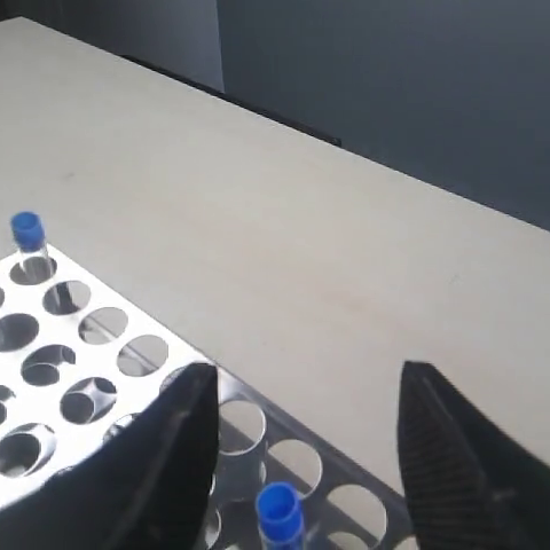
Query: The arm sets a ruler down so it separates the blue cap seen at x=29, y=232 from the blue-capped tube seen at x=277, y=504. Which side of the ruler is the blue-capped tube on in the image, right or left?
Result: Right
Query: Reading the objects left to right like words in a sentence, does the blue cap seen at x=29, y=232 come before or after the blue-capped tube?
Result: Before
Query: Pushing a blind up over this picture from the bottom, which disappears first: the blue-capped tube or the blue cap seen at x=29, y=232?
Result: The blue-capped tube
